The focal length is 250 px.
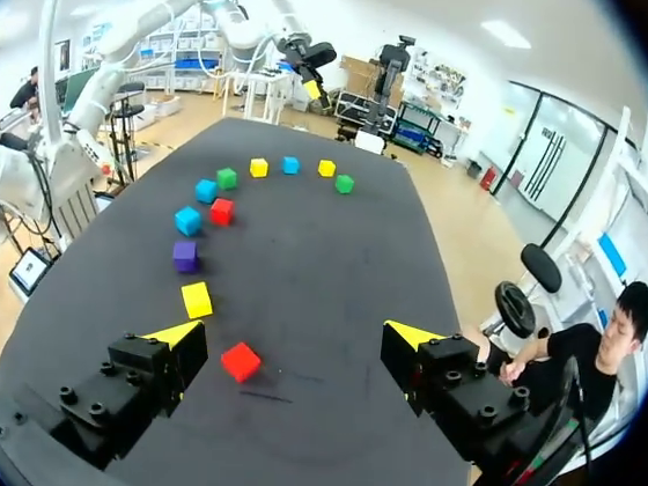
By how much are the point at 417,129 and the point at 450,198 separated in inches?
61.57

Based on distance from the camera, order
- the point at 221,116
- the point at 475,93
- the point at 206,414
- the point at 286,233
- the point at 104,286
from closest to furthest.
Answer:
the point at 206,414
the point at 104,286
the point at 286,233
the point at 221,116
the point at 475,93

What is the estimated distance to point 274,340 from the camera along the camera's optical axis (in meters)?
0.273

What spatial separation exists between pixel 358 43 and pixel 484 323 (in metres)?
4.093

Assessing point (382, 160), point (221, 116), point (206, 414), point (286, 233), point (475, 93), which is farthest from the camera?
point (475, 93)

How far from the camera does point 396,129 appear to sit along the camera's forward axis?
3.584 metres

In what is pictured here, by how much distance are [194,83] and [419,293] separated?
4.798 metres

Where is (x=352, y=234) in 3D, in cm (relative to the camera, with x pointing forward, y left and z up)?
(46.0, -5.3, 1.6)

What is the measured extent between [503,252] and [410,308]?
2668 millimetres

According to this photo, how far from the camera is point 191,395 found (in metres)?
0.194

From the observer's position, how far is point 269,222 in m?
0.419

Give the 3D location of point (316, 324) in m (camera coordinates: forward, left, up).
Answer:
(0.305, 0.009, -0.106)

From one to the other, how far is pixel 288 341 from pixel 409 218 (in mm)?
419

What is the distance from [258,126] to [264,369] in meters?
0.747

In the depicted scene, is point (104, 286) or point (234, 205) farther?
point (234, 205)

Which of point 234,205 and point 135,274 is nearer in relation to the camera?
point 135,274

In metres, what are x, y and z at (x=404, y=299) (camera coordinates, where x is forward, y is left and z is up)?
(0.377, -0.132, -0.091)

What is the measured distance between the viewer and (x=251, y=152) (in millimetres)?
594

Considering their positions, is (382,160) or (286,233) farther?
(382,160)

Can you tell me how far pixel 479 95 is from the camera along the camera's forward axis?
3.248m

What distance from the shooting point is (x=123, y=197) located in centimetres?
35.6

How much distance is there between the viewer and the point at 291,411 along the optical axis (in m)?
0.216

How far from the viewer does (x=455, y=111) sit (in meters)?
3.590
